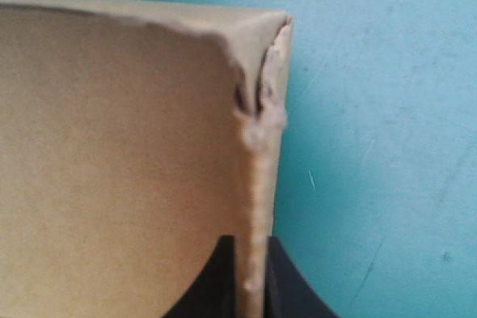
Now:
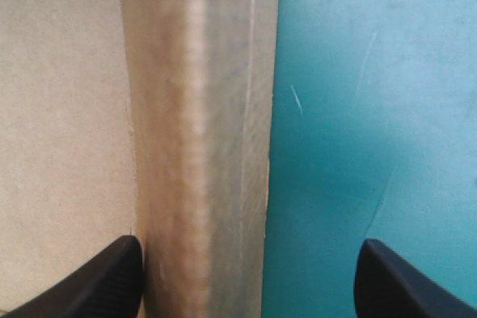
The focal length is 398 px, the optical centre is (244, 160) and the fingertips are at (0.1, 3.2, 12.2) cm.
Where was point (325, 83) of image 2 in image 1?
[333, 171]
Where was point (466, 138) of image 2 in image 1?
[437, 223]
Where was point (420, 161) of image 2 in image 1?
[402, 237]
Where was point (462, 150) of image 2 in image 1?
[433, 231]
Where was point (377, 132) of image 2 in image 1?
[372, 211]
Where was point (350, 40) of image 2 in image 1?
[354, 142]
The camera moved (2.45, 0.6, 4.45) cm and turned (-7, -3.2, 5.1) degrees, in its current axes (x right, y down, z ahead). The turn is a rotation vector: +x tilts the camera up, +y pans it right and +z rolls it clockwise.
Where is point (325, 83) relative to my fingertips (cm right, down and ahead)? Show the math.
Same point in image 1: (333, 171)
Lens distortion: small
Corrected for the turn = (333, 171) rotated by (7, 3.2, -5.1) degrees = (356, 113)
Disparity in x = 356 - 325 = 31 px
Pixels from centre = 356 - 244 = 112 px
Depth = (focal length * move right - pixels from centre * move ahead) / disparity = (398 * 2.45 - 112 * 4.45) / 31 = (975.1 - 498.4) / 31 = 476.7 / 31 = 15.4 cm
Right of the camera = (x - centre x) * depth / focal length = (325 - 244) * 15.4 / 398 = 3.1 cm
Down from the camera = (y - centre y) * depth / focal length = (83 - 160) * 15.4 / 398 = -3.0 cm
From the fingertips = (right, down, depth) - fingertips = (3.1, -3.0, 15.4) - (0.1, 3.2, 12.2) = (3.0, -6.2, 3.2) cm
Would the fingertips close on that exact spot? no
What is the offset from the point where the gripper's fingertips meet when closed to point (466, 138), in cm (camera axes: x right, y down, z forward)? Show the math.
Same point in image 1: (437, 223)
Lens distortion: small
Corrected for the turn = (437, 223) rotated by (7, 3.2, -5.1) degrees = (466, 156)
Disparity in y = 156 - 138 = 18 px
Pixels from centre = 156 - 160 = -4 px
Depth = (focal length * move down - pixels from centre * move ahead) / disparity = (398 * 0.6 - (-4) * 4.45) / 18 = (238.8 - (-17.8)) / 18 = 256.6 / 18 = 14.3 cm
Right of the camera = (x - centre x) * depth / focal length = (466 - 244) * 14.3 / 398 = 8.0 cm
Down from the camera = (y - centre y) * depth / focal length = (138 - 160) * 14.3 / 398 = -0.8 cm
From the fingertips = (right, down, depth) - fingertips = (8.0, -0.8, 14.3) - (0.1, 3.2, 12.2) = (7.9, -4.0, 2.1) cm
Would the fingertips close on that exact spot? no
